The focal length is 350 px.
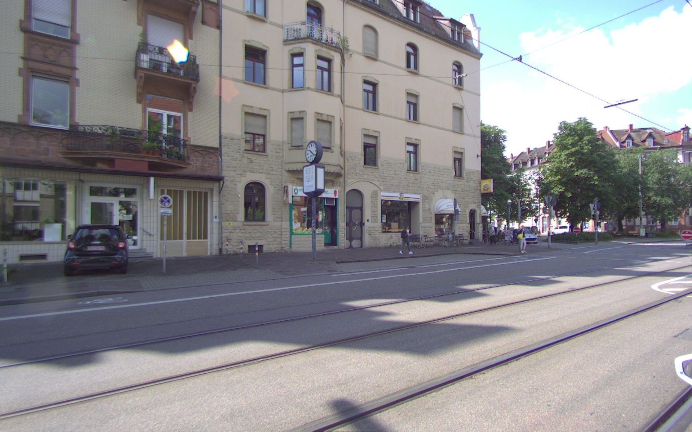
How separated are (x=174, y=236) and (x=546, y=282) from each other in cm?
1512

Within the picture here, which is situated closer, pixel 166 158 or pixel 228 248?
pixel 166 158

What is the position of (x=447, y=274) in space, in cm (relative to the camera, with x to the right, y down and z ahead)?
(308, 168, 1102)

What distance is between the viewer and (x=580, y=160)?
39.2 metres

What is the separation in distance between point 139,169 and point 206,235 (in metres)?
4.20

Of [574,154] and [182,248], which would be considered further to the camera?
[574,154]

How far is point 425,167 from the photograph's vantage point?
26.0 m

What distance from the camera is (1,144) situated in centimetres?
1302

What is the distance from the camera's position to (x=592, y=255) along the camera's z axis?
17856 mm

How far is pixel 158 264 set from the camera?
1284 cm

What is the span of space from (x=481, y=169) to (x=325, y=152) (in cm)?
2106

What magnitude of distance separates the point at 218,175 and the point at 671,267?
18.0 meters

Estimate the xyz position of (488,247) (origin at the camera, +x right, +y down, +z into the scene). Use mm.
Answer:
(8939, 1785, 22688)

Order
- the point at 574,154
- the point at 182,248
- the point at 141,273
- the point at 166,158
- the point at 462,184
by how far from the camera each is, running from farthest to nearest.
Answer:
1. the point at 574,154
2. the point at 462,184
3. the point at 182,248
4. the point at 166,158
5. the point at 141,273

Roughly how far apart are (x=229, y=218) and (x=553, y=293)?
47.5 ft

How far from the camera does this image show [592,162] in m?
40.2

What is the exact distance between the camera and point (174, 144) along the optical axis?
16.6m

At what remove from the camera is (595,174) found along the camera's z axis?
40.4 m

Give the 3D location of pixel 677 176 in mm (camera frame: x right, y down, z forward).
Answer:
(45750, -5601, 49398)

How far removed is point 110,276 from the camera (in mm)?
10615

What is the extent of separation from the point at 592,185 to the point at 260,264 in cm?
3814

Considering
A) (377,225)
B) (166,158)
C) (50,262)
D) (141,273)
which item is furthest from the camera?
(377,225)

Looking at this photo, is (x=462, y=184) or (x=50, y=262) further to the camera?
(x=462, y=184)
